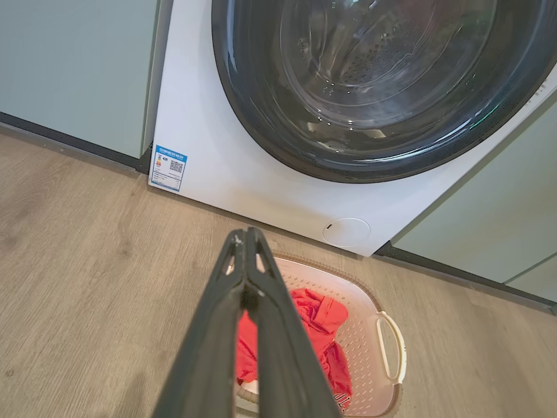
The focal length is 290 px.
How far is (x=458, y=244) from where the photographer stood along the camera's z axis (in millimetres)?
765

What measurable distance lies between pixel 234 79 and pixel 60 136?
0.446 m

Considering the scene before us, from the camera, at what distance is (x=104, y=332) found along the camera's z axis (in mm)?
443

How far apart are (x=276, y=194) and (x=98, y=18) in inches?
17.80

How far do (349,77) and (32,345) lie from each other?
2.140ft

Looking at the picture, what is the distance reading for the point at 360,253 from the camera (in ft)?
2.568

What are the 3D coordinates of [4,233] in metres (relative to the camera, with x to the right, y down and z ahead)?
(-0.505, 0.047, 0.471)

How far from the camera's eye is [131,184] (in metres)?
0.662

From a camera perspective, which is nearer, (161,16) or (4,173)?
(161,16)

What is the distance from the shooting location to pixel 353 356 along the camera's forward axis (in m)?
0.525

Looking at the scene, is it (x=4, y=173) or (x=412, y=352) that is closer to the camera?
(x=4, y=173)

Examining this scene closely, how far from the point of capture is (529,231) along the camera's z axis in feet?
2.388

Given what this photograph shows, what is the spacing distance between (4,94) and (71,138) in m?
0.142

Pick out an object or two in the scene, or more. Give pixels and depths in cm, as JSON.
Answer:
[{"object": "basket", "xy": [367, 339], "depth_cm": 51.3}]

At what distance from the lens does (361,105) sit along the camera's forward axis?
19.81 inches

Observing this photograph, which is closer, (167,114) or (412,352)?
(167,114)

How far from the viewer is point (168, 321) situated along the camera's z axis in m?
0.497

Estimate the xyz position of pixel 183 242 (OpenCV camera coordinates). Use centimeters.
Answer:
(-21.0, 7.5, 61.4)
